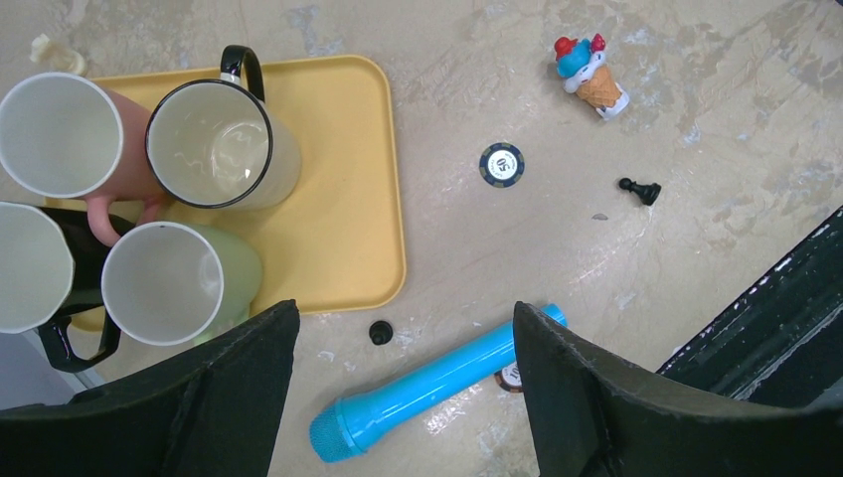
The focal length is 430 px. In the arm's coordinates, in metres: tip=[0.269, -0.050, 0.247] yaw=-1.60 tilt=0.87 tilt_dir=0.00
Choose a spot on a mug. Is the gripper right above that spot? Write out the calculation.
Mug: at (72, 124)
Where the gripper would land: (424, 276)
Gap right in the picture: about -0.243 m
Gap up in the picture: about 0.108 m
Picture right, in the arm's axes = (cos(yaw), sin(yaw)) = (cos(-1.60), sin(-1.60)) = (-0.029, -1.000)
Picture up, in the arm's axes = (-sin(yaw), cos(yaw)) = (1.000, -0.029)
Move = gap right * picture right + gap up * picture up = -0.243 * (-0.029, -1.000) + 0.108 * (1.000, -0.029) = (0.115, 0.240) m
New position = tip + move = (0.269, -0.050) + (0.115, 0.240) = (0.384, 0.190) m
Distance to move = sqrt(0.115^2 + 0.240^2) = 0.266 m
Lined up (within 0.02 m)? 0.266 >= 0.02, so no
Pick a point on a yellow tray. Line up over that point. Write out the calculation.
Yellow tray: at (326, 238)
Where the gripper would land: (424, 276)
Gap right in the picture: about -0.087 m
Gap up in the picture: about 0.032 m
Picture right, in the arm's axes = (cos(yaw), sin(yaw)) = (cos(-1.60), sin(-1.60)) = (-0.029, -1.000)
Picture up, in the arm's axes = (-sin(yaw), cos(yaw)) = (1.000, -0.029)
Move = gap right * picture right + gap up * picture up = -0.087 * (-0.029, -1.000) + 0.032 * (1.000, -0.029) = (0.035, 0.086) m
New position = tip + move = (0.269, -0.050) + (0.035, 0.086) = (0.304, 0.036) m
Distance to move = sqrt(0.035^2 + 0.086^2) = 0.093 m
Lined up already (within 0.02 m)? 0.093 >= 0.02, so no
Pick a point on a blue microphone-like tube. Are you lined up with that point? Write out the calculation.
Blue microphone-like tube: at (352, 424)
Where the gripper would land: (424, 276)
Gap right in the picture: about -0.056 m
Gap up in the picture: about -0.117 m
Picture right, in the arm's axes = (cos(yaw), sin(yaw)) = (cos(-1.60), sin(-1.60)) = (-0.029, -1.000)
Picture up, in the arm's axes = (-sin(yaw), cos(yaw)) = (1.000, -0.029)
Move = gap right * picture right + gap up * picture up = -0.056 * (-0.029, -1.000) + (-0.117) * (1.000, -0.029) = (-0.115, 0.059) m
New position = tip + move = (0.269, -0.050) + (-0.115, 0.059) = (0.154, 0.009) m
Distance to move = sqrt((-0.115)^2 + 0.059^2) = 0.129 m
Lined up (within 0.02 m)? 0.129 >= 0.02, so no
